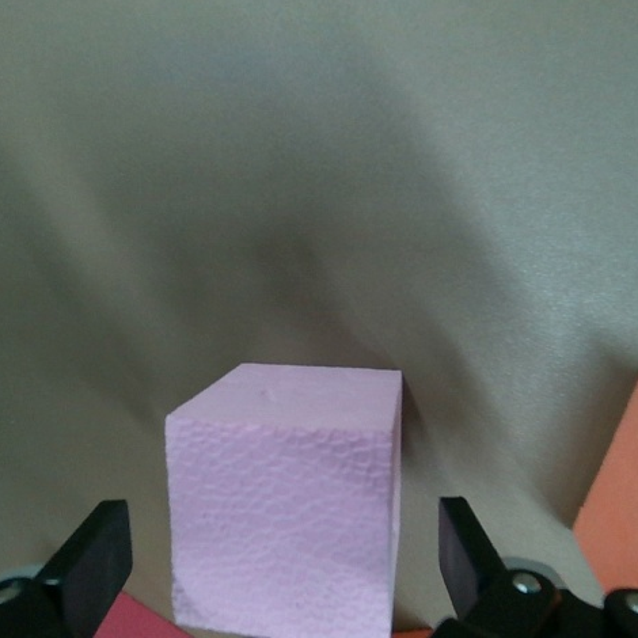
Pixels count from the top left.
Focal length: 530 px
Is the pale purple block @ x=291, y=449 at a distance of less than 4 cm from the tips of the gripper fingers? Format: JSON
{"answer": false}
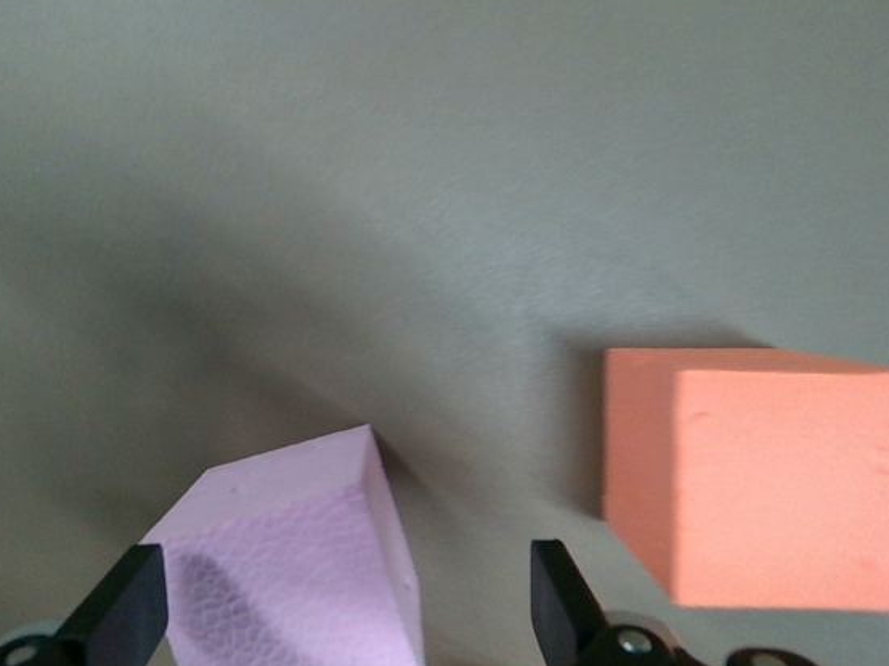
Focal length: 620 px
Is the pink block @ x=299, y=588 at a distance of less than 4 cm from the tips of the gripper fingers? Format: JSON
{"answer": true}
